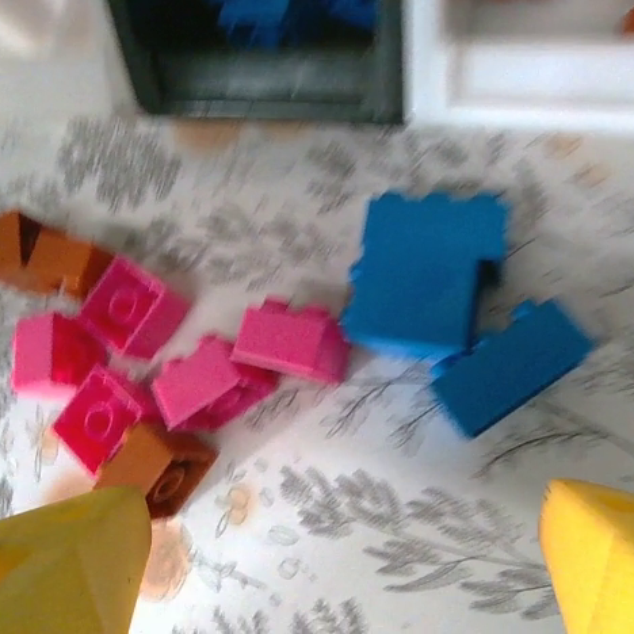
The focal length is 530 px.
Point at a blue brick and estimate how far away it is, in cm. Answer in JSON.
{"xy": [516, 362], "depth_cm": 15.7}
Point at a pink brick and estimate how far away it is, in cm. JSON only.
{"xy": [132, 309], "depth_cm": 21.6}
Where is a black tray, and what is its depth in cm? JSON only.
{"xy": [344, 77], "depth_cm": 19.2}
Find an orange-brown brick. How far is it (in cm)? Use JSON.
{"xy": [164, 463], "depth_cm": 18.1}
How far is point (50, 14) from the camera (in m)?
0.304
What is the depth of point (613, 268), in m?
0.186
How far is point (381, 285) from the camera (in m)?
0.176
